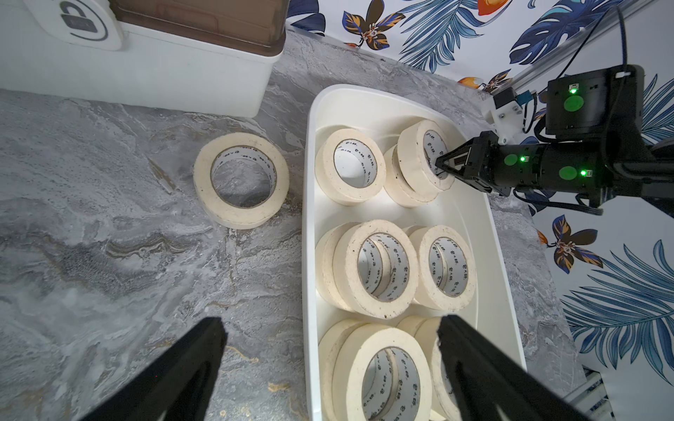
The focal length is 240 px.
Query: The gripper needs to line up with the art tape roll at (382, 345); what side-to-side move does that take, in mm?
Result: 60 mm to the right.
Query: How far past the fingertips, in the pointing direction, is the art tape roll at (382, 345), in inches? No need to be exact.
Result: 4 in.
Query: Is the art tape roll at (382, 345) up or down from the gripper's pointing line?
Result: Down.
